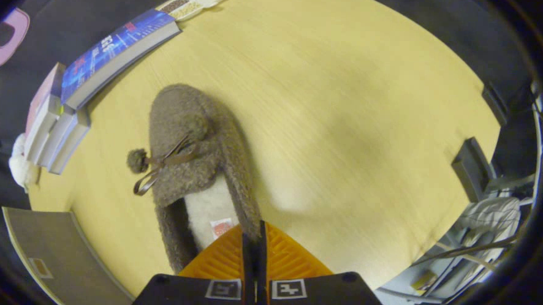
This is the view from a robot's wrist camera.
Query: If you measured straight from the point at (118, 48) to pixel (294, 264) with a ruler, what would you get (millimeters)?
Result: 423 millimetres
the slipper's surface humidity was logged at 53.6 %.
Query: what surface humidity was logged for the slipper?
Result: 53.6 %
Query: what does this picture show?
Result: a gripper with orange fingers at the edge of a fuzzy grey-brown slipper on a light wooden table.
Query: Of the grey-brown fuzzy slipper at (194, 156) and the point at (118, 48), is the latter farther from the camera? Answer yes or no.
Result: Yes
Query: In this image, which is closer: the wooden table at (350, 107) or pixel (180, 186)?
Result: Pixel (180, 186)
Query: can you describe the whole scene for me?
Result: a fuzzy slipper with a bow and pompom sits on a pale wooden table, with an orange-fingered gripper right by its heel end. books or boxes are along the left side of the table, and a flat grey panel is at the lower left. the surroundings past the table are dark, with some clutter on the right.
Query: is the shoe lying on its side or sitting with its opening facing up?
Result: opening facing up
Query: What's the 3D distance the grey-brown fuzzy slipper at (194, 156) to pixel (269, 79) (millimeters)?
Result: 136 millimetres
